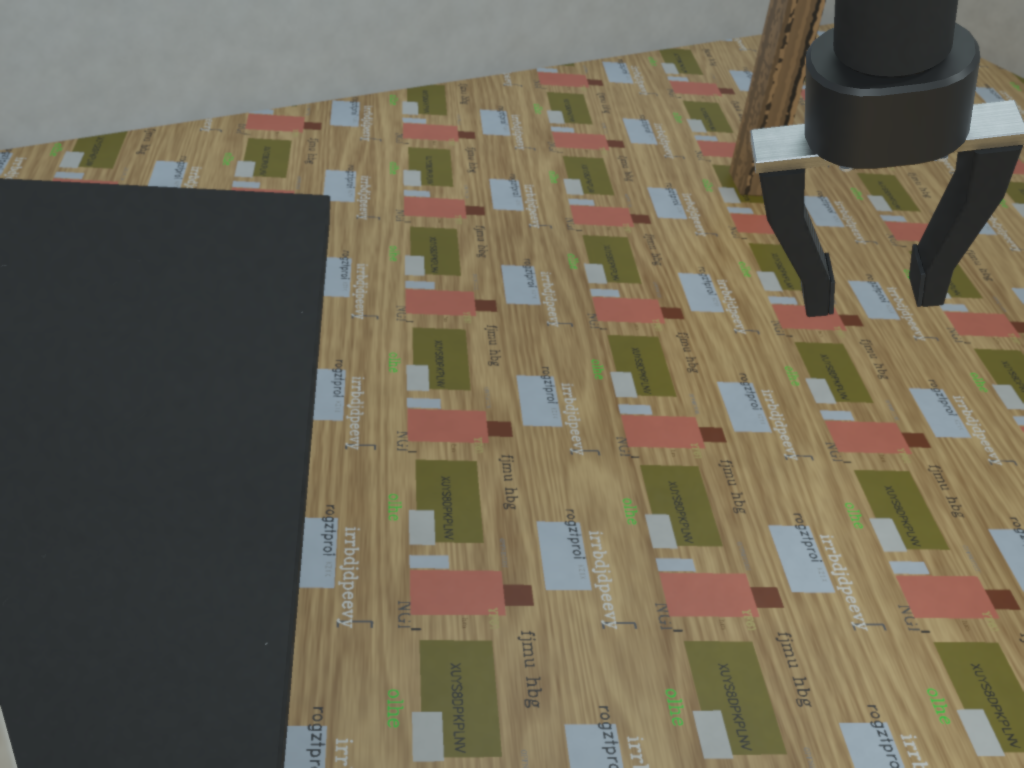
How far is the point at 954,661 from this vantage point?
1562 millimetres

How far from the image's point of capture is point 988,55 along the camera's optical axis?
341.6 centimetres

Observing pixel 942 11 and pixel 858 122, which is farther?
pixel 858 122

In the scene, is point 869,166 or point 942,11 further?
point 869,166

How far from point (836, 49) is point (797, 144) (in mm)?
43

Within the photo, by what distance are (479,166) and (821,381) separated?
3.056 feet

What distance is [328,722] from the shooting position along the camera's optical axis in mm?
1385

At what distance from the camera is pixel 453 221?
7.728 feet

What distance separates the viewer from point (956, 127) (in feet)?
1.367

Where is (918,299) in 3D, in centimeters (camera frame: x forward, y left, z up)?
(49.4, -17.3, 3.6)

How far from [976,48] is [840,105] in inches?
2.02

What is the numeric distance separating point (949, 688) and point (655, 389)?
0.682 meters

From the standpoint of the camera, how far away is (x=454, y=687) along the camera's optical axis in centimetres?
144.4

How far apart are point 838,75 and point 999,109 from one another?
0.243 ft

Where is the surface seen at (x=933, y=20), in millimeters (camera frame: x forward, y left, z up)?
(387, -140, 121)

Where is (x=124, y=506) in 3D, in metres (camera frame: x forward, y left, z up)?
(0.666, 0.222, -0.070)

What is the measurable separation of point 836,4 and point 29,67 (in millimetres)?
2269

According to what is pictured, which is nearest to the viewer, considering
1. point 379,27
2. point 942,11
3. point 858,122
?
point 942,11

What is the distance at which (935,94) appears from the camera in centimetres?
40.3

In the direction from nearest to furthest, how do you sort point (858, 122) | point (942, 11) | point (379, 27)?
1. point (942, 11)
2. point (858, 122)
3. point (379, 27)

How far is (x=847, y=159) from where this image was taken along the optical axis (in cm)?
42.7

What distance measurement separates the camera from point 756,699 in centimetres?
147.8
